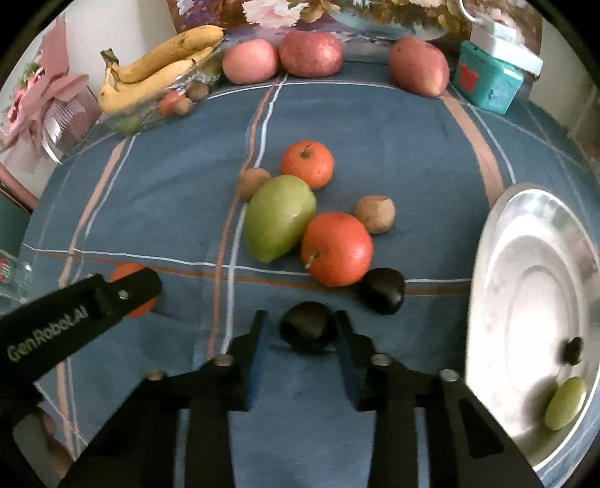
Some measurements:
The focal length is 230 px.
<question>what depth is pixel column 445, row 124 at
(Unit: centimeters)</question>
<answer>About 16.2cm.</answer>
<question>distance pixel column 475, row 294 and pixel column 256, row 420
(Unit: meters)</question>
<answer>About 0.138m.</answer>
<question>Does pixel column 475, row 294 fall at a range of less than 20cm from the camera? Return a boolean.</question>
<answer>True</answer>
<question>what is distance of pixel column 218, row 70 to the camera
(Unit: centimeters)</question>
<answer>About 20.9cm.</answer>
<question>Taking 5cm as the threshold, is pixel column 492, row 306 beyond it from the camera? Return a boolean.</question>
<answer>True</answer>
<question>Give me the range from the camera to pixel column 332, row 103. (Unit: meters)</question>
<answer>About 0.184m.</answer>
